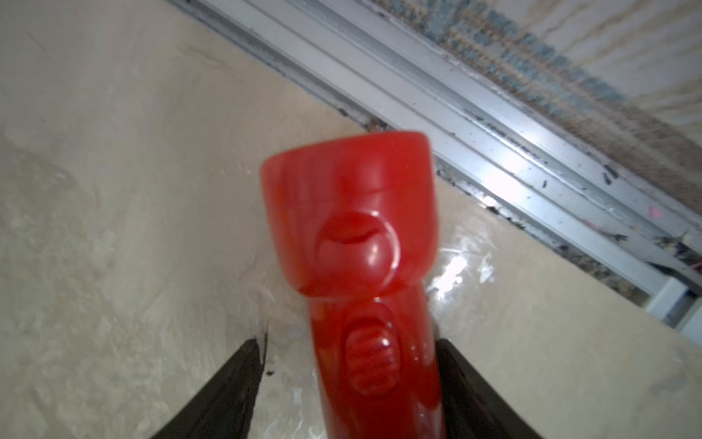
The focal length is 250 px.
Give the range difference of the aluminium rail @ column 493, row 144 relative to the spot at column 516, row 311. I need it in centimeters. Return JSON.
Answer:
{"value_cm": 3.9}
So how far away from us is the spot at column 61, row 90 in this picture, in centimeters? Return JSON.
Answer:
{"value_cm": 9.3}
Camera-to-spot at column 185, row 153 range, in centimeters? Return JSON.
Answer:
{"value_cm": 9.4}
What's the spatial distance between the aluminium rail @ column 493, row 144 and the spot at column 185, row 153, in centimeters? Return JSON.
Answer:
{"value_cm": 14.9}
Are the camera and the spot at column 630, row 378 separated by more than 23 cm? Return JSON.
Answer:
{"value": false}
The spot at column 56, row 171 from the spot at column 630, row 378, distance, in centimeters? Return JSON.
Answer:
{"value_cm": 24.0}
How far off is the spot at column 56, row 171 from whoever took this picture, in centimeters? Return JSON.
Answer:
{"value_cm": 9.7}
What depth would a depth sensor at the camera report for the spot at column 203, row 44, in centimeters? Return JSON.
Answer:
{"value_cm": 9.0}
